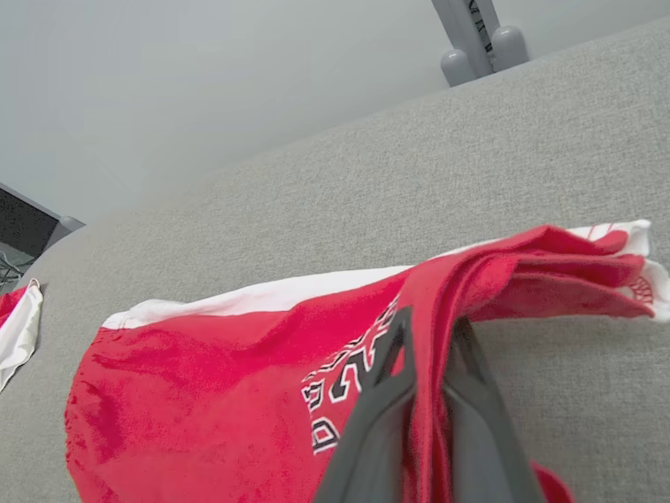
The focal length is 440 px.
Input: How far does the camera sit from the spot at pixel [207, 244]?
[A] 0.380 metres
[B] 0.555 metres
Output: A
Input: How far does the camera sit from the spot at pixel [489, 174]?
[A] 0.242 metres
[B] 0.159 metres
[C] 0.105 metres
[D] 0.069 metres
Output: A
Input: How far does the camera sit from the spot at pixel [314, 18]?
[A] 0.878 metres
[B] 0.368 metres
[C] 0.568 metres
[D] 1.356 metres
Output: C
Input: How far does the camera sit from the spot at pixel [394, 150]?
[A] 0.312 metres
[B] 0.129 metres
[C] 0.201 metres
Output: A
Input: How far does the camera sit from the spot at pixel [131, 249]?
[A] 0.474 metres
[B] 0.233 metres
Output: A
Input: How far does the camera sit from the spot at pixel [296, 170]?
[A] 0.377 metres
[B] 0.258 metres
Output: A
